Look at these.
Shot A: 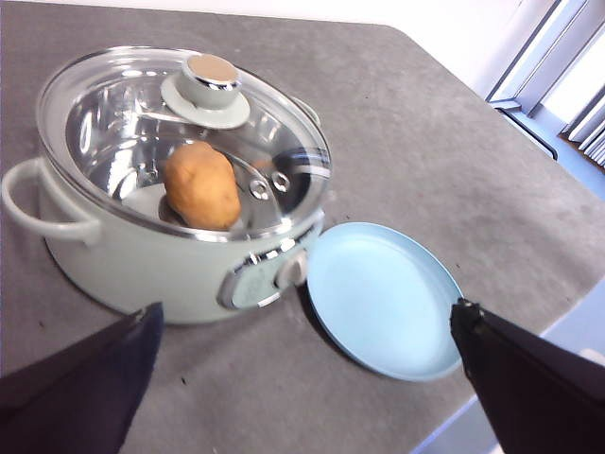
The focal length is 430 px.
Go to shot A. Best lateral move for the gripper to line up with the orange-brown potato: left.
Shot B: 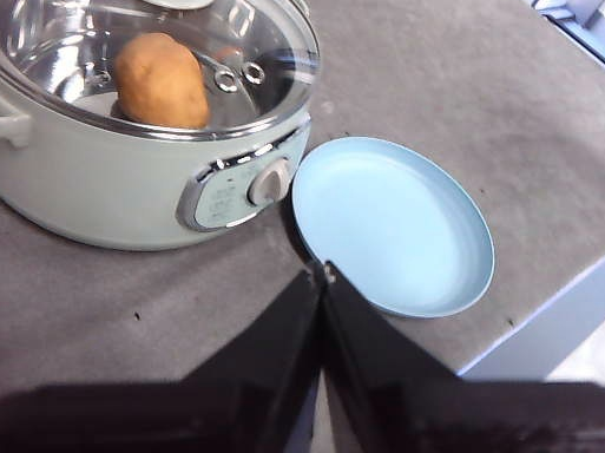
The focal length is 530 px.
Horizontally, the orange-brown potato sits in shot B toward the left.
